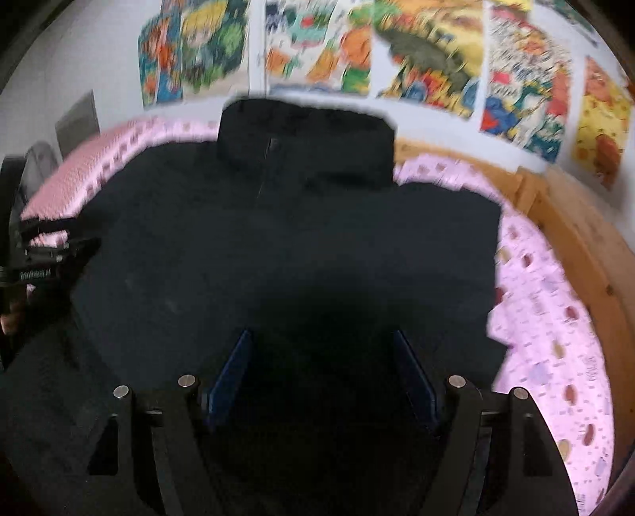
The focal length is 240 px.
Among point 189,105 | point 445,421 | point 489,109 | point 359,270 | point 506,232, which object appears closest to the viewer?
point 445,421

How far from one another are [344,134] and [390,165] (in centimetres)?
6.5

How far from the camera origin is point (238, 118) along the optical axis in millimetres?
266

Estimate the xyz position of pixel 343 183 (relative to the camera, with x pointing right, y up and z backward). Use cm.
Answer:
(2.7, 9.5, -27.0)

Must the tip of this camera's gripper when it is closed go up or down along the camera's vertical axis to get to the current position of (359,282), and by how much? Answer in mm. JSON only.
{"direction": "up", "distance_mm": 27}

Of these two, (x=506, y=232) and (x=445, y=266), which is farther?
(x=506, y=232)

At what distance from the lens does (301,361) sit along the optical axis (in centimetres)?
11.7

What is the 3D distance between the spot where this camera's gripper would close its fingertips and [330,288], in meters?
0.030

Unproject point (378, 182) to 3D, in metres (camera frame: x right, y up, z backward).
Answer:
(0.068, 0.098, -0.269)

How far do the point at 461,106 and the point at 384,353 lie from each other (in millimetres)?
584

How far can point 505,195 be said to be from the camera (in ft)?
1.456

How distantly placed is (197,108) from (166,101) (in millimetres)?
155

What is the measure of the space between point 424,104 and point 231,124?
0.437 m

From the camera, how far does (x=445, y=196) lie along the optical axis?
0.689 feet

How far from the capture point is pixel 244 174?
0.289m

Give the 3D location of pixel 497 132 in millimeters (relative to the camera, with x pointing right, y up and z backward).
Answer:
(428, 324, -405)

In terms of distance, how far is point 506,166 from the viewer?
1.464 ft

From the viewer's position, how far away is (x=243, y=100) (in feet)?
0.860

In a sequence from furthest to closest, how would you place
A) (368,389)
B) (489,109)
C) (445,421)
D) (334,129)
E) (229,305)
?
(489,109), (334,129), (229,305), (368,389), (445,421)

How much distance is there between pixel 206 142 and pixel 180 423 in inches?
14.85

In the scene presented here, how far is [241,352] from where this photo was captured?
10.0cm

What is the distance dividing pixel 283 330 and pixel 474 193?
9.05 inches

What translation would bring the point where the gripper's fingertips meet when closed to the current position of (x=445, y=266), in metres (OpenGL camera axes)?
(0.089, 0.037, -0.031)

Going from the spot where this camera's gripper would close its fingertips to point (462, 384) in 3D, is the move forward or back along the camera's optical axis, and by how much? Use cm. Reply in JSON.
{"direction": "back", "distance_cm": 6.2}

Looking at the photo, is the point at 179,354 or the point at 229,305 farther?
the point at 229,305

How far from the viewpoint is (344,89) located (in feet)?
1.533
